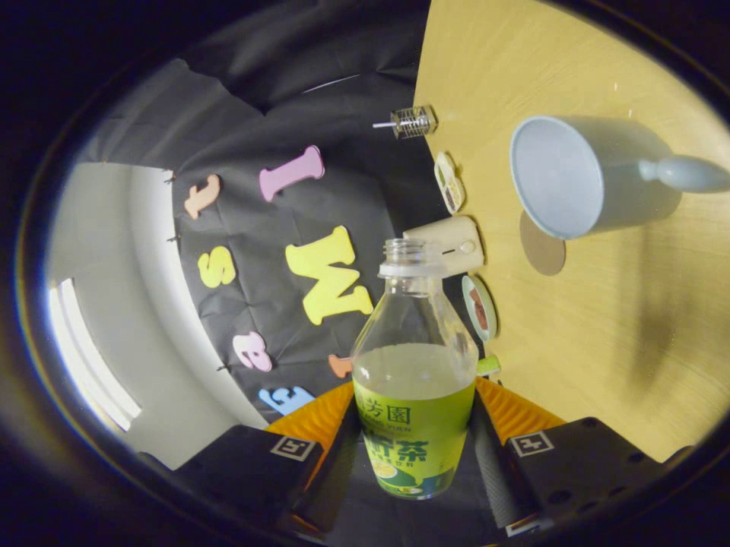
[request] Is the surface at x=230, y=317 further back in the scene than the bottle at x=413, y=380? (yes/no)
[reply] yes
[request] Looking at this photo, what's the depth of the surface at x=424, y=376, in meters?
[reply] 0.089
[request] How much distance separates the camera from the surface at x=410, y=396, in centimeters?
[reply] 8.7
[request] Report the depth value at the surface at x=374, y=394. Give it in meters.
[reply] 0.093
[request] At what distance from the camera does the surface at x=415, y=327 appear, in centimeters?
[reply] 9.9
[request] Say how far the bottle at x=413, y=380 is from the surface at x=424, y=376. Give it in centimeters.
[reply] 0.5
